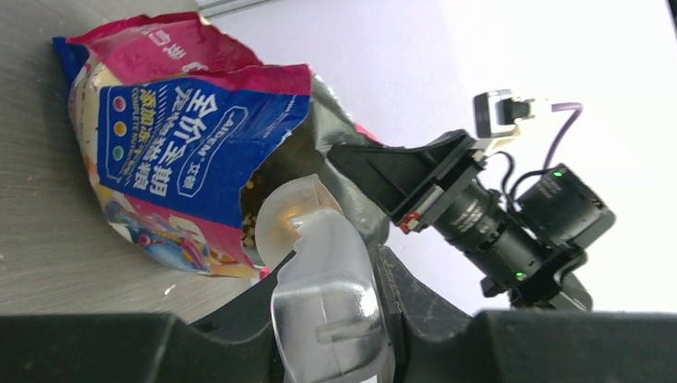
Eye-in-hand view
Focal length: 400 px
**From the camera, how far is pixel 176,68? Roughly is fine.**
367 millimeters

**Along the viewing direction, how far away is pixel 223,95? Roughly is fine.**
308 millimeters

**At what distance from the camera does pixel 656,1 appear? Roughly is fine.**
777 millimeters

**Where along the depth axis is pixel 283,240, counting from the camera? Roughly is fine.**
153 millimeters

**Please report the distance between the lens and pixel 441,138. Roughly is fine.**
367 millimeters

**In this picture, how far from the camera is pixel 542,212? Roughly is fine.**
344 millimeters

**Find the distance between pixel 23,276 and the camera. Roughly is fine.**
325 millimeters

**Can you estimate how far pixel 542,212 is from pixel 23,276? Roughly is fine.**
435 millimeters

